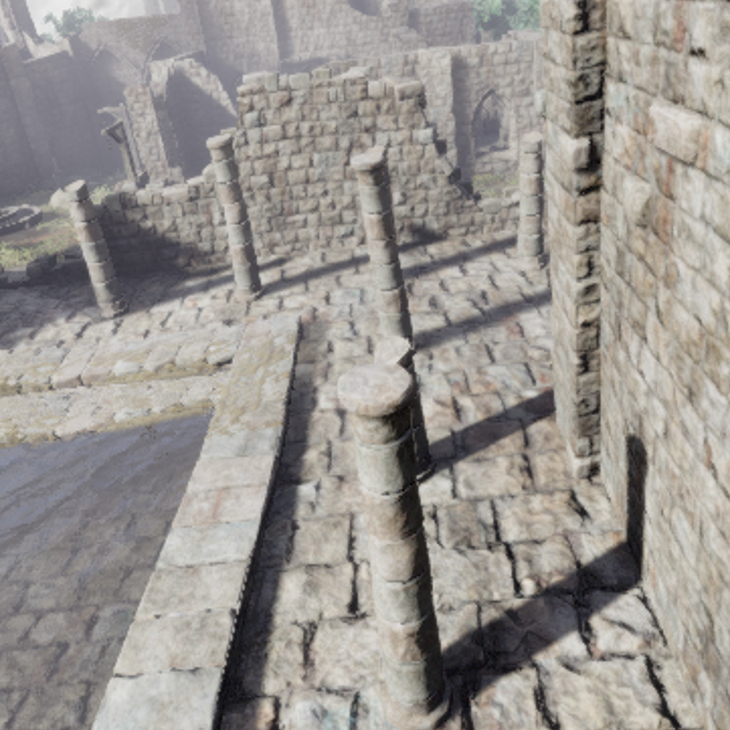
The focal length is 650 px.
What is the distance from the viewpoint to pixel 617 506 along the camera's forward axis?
29.0 feet

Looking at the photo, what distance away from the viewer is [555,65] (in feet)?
22.9

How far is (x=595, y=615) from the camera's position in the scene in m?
7.86

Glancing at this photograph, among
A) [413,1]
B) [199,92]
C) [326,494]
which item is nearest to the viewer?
[326,494]

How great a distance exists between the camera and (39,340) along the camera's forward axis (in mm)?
15821

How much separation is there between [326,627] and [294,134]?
494 inches

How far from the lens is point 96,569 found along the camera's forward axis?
9.79m

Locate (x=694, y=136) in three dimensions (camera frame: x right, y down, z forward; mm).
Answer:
(2630, -1827, 4836)

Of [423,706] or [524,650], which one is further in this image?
[524,650]

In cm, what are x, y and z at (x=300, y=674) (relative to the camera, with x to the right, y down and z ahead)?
(-69, 335, 773)

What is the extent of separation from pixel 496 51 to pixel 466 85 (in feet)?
6.26

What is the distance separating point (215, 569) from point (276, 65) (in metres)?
42.8

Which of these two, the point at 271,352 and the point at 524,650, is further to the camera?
the point at 271,352

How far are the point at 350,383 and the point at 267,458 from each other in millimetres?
5403

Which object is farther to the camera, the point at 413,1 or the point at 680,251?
the point at 413,1

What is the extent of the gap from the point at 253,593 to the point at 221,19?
4428 centimetres

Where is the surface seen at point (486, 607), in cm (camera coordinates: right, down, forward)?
(147, 284, 814)

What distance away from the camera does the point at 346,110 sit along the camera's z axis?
1623cm

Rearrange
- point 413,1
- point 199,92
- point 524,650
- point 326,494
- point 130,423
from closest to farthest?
point 524,650
point 326,494
point 130,423
point 199,92
point 413,1

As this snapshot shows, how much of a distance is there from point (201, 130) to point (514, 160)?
63.1ft

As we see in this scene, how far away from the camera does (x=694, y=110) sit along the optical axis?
4862mm

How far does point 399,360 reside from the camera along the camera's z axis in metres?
8.91

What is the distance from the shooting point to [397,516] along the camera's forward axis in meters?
5.67
